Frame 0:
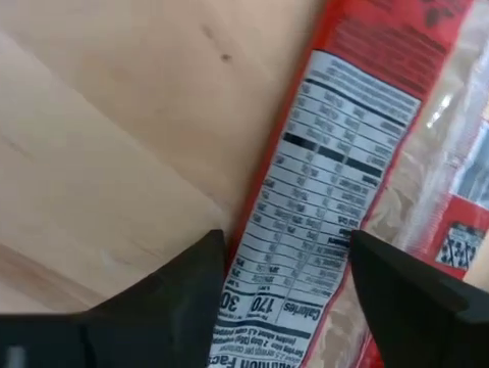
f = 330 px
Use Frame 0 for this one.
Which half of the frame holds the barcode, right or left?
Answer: Right.
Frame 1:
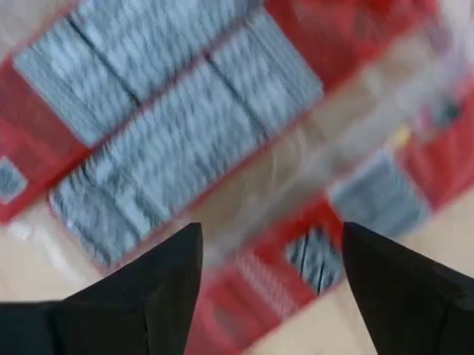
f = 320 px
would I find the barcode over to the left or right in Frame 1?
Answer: Left.
